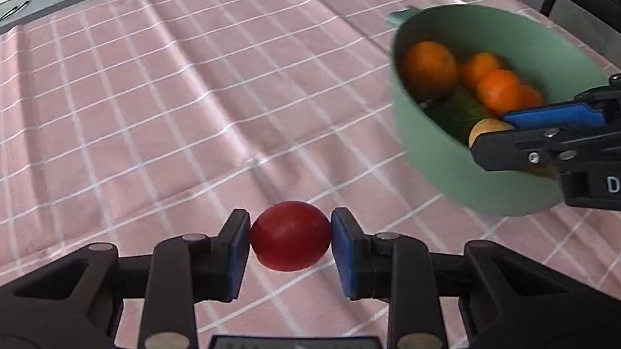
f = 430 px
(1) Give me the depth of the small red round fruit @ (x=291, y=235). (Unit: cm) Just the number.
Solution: 14.2
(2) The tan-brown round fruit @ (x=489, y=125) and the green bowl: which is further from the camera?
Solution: green bowl
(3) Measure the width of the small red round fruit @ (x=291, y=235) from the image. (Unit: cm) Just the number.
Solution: 2.8
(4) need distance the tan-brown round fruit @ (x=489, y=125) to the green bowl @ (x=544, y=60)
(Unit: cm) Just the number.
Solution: 21.2
